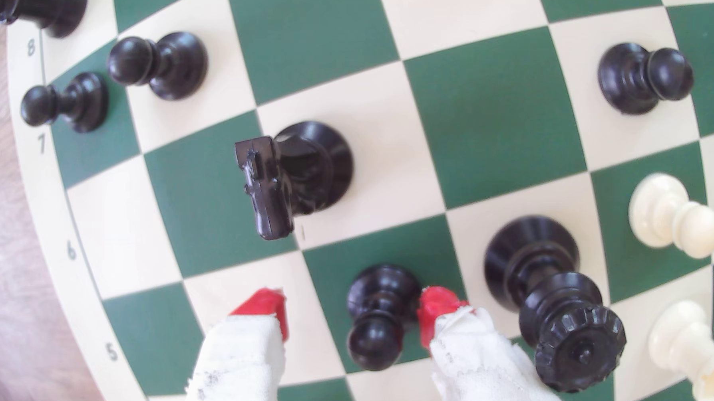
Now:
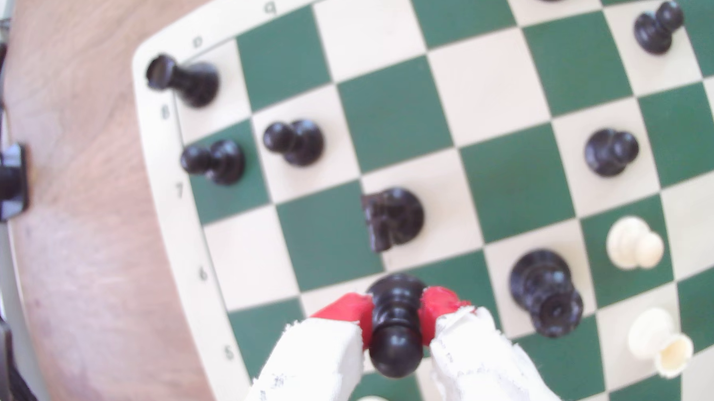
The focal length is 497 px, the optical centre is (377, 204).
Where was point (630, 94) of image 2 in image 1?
[657, 2]
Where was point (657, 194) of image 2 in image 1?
[697, 144]
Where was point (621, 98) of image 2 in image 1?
[646, 7]
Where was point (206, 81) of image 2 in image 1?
[67, 1]
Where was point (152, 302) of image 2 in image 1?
[30, 286]
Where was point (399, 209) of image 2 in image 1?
[308, 159]
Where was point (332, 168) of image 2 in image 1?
[217, 98]
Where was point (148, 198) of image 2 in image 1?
[16, 156]
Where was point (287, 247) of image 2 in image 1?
[163, 215]
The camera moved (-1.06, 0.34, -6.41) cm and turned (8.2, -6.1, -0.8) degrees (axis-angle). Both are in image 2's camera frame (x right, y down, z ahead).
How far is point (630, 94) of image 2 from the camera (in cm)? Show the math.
In image 1: (657, 2)
Lens distortion: too large to triangulate
Depth by eye ≈ 16.1 cm
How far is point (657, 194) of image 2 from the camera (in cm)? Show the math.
In image 1: (697, 144)
Lens distortion: too large to triangulate
Depth by eye ≈ 16.2 cm
